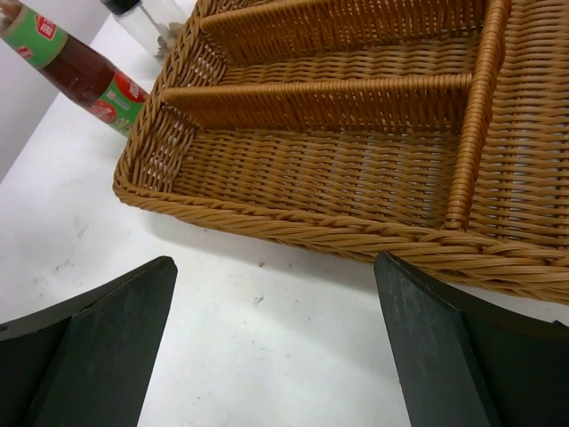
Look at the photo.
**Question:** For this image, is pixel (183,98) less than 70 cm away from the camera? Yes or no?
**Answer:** yes

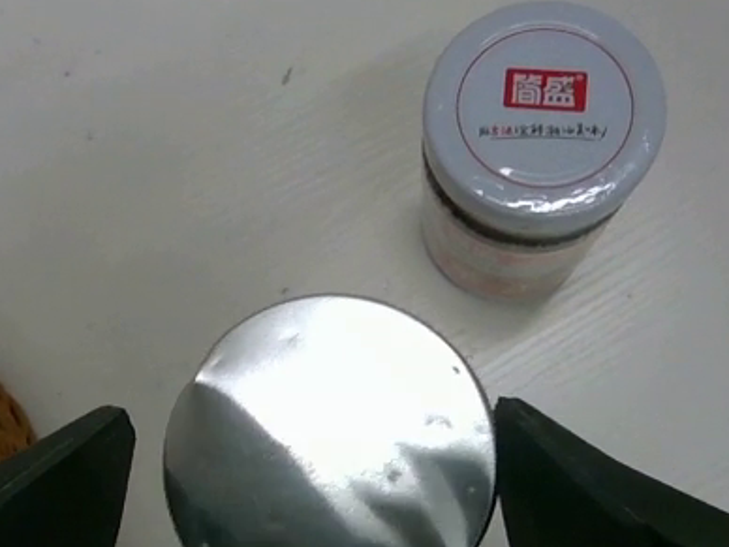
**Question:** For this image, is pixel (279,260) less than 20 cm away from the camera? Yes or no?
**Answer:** no

